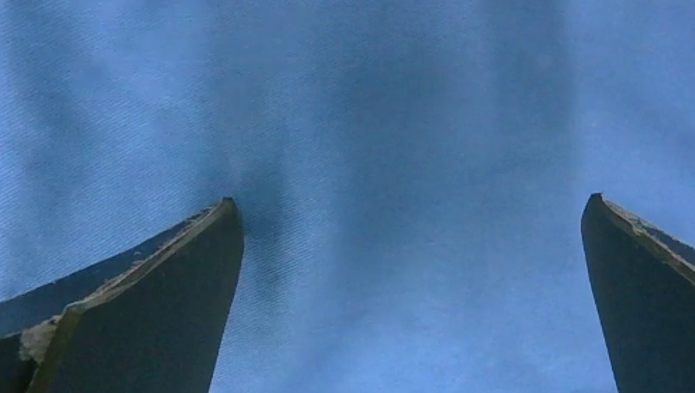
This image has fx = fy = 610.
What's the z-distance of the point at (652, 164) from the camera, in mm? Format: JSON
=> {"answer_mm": 172}
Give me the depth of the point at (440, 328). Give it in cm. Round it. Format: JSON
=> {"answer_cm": 18}
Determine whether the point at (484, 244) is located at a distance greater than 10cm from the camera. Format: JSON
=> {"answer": true}
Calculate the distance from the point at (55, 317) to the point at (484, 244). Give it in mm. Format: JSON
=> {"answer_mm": 116}
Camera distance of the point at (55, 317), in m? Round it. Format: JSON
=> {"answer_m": 0.08}
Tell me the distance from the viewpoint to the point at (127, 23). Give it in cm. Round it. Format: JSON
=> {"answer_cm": 14}
